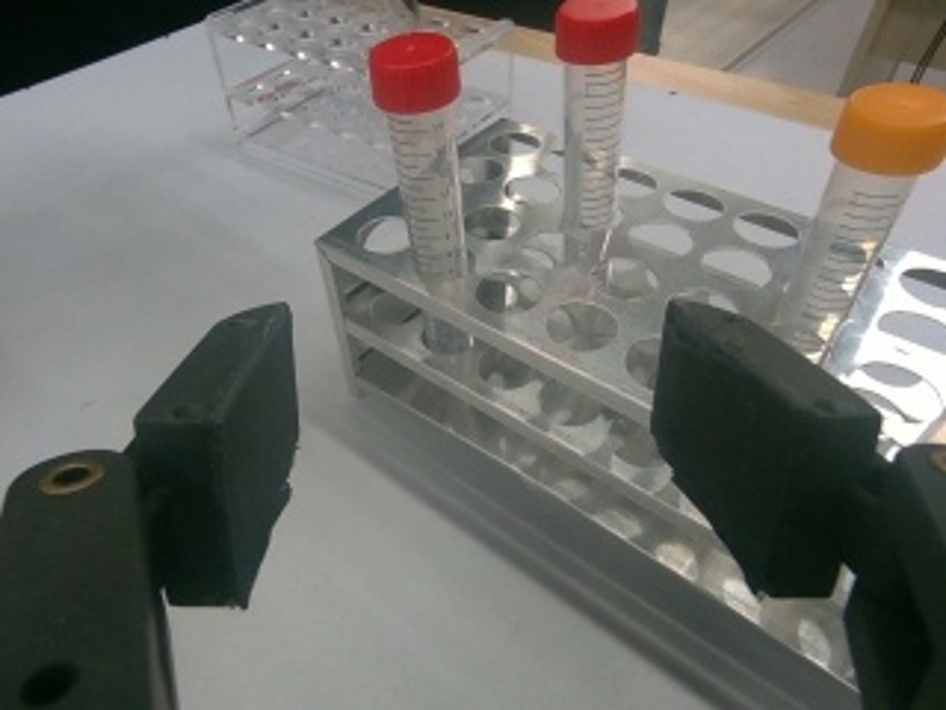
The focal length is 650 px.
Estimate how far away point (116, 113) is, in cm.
44.6
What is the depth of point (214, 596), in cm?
7.6
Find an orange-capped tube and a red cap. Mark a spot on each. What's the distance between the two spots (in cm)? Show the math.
Orange-capped tube: at (900, 122), depth: about 12.7 cm
Red cap: at (415, 81), depth: about 14.5 cm
Difference in the image plane: about 9.8 cm
Depth difference = 14.5 - 12.7 = 1.8 cm
Distance = sqrt(difference in the image plane^2 + depth difference^2) = sqrt(9.8^2 + 1.8^2) = 10.0 cm
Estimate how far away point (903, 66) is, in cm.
126.1
